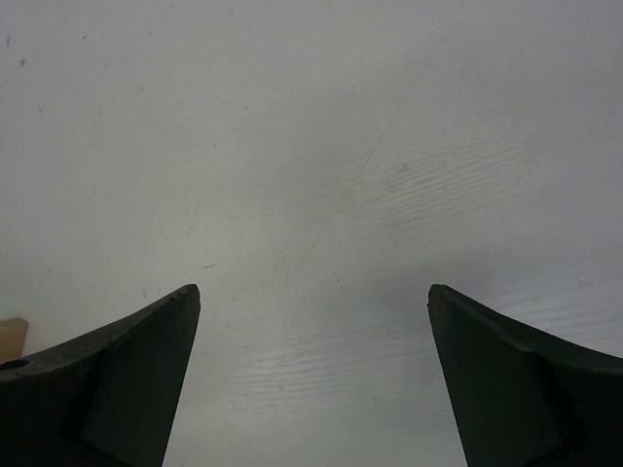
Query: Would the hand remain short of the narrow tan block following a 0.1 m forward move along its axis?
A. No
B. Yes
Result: A
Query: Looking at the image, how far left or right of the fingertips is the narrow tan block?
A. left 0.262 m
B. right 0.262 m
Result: A
